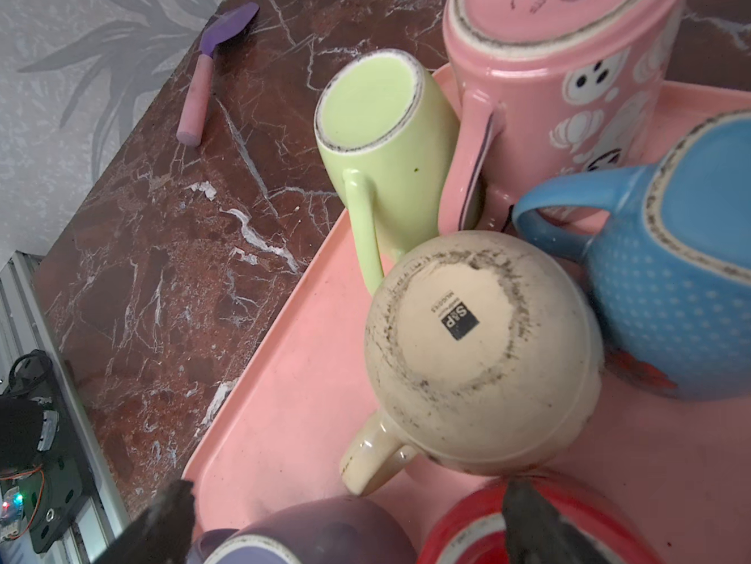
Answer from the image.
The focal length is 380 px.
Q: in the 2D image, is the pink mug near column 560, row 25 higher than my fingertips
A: Yes
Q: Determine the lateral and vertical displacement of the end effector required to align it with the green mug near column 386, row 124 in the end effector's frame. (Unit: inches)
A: Right by 0.9 inches, then up by 2.7 inches
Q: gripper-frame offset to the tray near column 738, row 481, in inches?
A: Right by 6.5 inches, then down by 2.1 inches, then forward by 1.7 inches
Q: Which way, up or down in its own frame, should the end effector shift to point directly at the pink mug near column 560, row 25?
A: Up
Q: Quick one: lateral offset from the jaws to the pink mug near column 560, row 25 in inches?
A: Right by 3.1 inches
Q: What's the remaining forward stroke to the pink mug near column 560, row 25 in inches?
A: 3.8 inches
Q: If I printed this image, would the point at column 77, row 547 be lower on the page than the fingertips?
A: Yes
